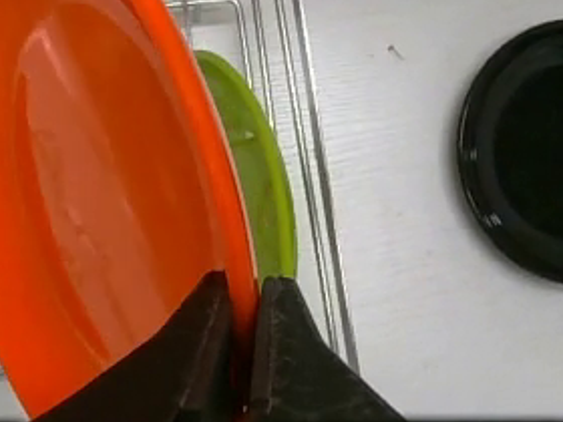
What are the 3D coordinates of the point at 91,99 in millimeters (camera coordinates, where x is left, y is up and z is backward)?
(47, 28, -197)

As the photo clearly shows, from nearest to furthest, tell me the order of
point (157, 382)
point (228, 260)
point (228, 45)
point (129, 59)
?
point (157, 382) → point (228, 260) → point (129, 59) → point (228, 45)

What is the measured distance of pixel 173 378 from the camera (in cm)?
9.3

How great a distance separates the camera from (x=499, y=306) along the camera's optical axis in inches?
17.57

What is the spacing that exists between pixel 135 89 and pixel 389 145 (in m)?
0.279

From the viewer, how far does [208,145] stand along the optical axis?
12.3cm

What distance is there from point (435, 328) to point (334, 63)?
0.518 ft

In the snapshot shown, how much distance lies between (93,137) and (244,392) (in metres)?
0.095

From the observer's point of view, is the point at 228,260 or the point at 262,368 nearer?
the point at 262,368

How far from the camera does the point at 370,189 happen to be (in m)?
0.438

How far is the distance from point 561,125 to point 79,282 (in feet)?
1.052

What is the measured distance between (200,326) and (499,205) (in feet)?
1.147

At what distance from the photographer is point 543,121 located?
17.66 inches

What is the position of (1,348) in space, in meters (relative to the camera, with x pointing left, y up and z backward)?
(0.083, -0.041, -0.233)

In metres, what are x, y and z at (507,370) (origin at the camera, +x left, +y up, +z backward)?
(-0.127, -0.090, -0.445)

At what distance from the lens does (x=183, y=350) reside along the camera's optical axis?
103 millimetres

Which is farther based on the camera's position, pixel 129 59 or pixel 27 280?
pixel 27 280

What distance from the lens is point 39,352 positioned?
0.231 m

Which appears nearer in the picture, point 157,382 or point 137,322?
point 157,382

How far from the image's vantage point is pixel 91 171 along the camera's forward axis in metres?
0.208

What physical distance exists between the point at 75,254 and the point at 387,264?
24.4cm

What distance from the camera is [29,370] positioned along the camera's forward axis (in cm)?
23.0

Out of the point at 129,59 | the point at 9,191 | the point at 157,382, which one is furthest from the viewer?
the point at 9,191
